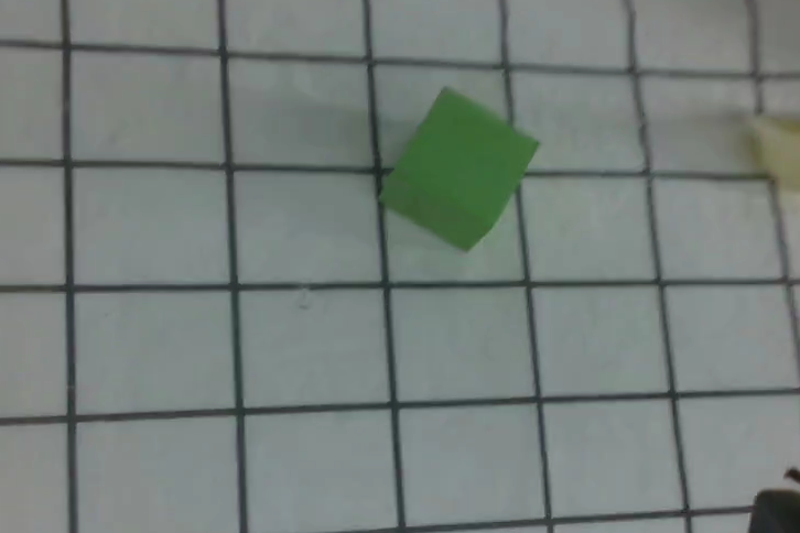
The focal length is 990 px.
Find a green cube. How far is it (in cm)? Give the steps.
Position in the image: (453, 182)
Edge pixels: (424, 228), (494, 113)
Size in the image = √((494 - 424)² + (228 - 113)²) = 135 px
True size ≈ 4.4 cm
Depth = focal length × true size / size in the image = 990 × 4.4 / 135 = 32.3 cm
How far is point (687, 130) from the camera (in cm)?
38.0
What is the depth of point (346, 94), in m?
0.35
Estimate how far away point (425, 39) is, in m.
0.36
